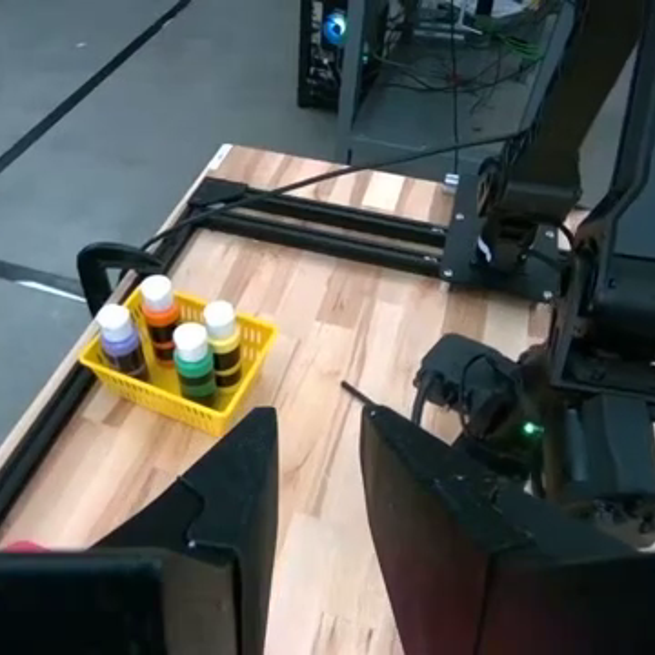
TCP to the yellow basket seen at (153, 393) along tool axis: 0.372 m
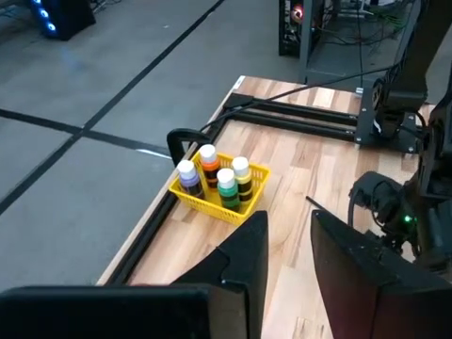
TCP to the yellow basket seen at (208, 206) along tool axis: 0.374 m
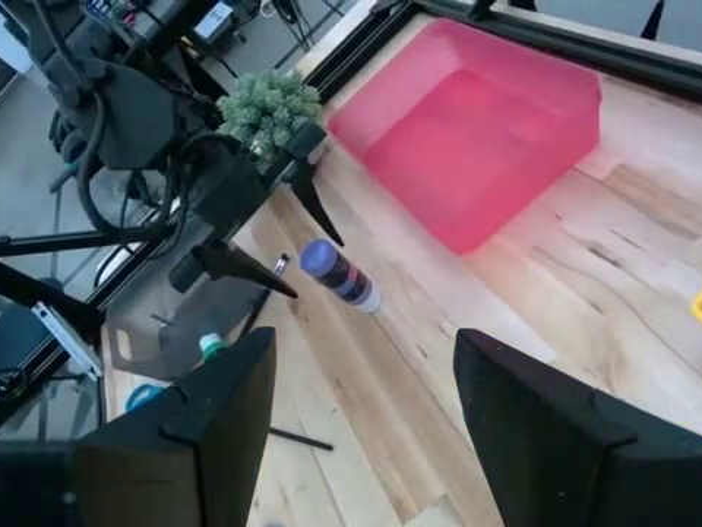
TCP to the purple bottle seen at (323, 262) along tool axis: 0.300 m
